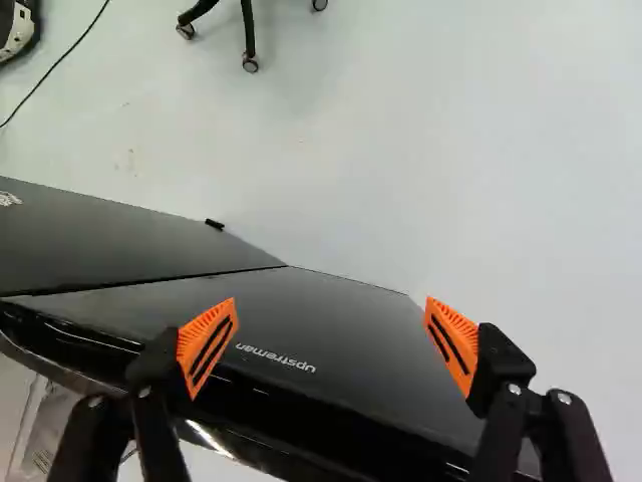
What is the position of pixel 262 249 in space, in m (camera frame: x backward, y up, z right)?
(-0.985, 0.009, -0.283)

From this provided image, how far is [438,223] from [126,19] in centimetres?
179.5

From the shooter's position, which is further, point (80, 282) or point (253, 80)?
point (253, 80)

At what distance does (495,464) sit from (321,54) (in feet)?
4.062

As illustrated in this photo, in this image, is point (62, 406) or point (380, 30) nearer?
point (62, 406)

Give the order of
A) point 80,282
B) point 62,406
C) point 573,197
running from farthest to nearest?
1. point 573,197
2. point 62,406
3. point 80,282

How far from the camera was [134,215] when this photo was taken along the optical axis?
580 millimetres

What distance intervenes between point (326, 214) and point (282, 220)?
7.20 inches

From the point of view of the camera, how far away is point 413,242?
0.882 metres

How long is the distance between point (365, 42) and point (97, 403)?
1.236 meters

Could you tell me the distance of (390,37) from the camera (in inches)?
35.93

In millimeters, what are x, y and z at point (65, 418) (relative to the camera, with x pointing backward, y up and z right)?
(-488, -360, -575)

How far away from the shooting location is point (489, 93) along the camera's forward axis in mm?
849

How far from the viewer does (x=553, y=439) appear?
9.6cm

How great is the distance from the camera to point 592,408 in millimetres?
769

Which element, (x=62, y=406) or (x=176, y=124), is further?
(x=176, y=124)

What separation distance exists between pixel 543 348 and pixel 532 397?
983 mm

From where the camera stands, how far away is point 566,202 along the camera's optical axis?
0.800 meters

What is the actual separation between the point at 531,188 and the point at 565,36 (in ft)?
1.882

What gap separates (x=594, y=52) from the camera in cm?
79.2

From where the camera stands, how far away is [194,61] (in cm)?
106.0

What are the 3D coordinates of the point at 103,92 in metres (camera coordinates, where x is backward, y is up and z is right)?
(-1.150, 0.793, -1.135)

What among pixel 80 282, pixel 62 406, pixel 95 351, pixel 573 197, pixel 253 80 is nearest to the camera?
pixel 95 351
